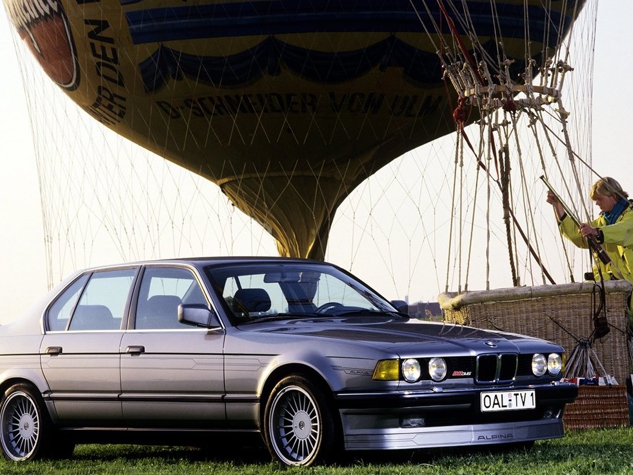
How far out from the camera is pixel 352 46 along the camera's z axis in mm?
19158

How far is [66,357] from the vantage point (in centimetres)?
1024

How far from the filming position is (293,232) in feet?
69.3

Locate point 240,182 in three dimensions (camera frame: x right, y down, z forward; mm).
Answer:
(-1210, -876, 21428)

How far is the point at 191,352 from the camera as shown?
934 centimetres

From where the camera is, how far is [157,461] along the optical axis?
383 inches

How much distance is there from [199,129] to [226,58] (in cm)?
165

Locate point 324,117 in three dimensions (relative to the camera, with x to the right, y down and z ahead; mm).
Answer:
(116, -1796, 20127)

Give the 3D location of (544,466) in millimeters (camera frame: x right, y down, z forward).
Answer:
(1303, 1312, 7708)

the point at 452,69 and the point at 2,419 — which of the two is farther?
the point at 452,69

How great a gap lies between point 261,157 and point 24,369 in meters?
10.6

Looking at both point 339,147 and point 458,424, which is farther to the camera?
point 339,147

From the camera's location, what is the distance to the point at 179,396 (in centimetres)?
935

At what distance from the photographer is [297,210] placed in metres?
21.2

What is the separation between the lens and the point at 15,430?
34.9 ft

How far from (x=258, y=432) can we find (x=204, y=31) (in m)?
11.3

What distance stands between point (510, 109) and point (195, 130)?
854 cm

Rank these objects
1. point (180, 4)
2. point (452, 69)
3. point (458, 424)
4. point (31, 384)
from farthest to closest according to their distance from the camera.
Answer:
point (180, 4) → point (452, 69) → point (31, 384) → point (458, 424)

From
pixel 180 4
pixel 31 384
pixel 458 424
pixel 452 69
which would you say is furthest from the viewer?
pixel 180 4

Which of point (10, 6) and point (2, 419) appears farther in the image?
point (10, 6)

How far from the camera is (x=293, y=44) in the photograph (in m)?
19.2

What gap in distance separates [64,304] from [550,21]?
11025mm

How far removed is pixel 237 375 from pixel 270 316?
657mm
